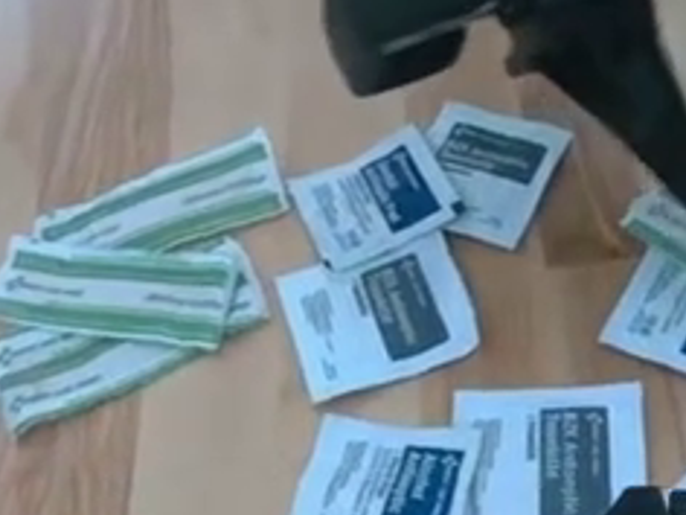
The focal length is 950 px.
Operator: The spot at pixel x=591, y=129 or the spot at pixel x=300, y=39: which one is farther away from the camera?
A: the spot at pixel x=300, y=39 B: the spot at pixel x=591, y=129
Robot: A
Operator: How far does the camera sit from the spot at pixel x=556, y=280?
A: 59.1cm B: 30.1cm C: 42.2cm
Robot: B
Operator: Taking depth into account, what's the distance between the spot at pixel x=611, y=53 and the spot at pixel x=91, y=210?
A: 2.7cm B: 5.2cm C: 19.8cm D: 10.2cm
Robot: C
Operator: Depth to the spot at pixel x=91, y=210, please.
A: 36.7cm B: 10.6cm C: 19.7cm D: 5.7cm
Robot: A
Operator: distance from camera to the spot at pixel x=611, y=53?
A: 14.0cm B: 25.3cm
Robot: B
Operator: Find the depth of the spot at pixel x=245, y=423.
A: 7.0cm B: 14.5cm C: 29.9cm
Robot: C
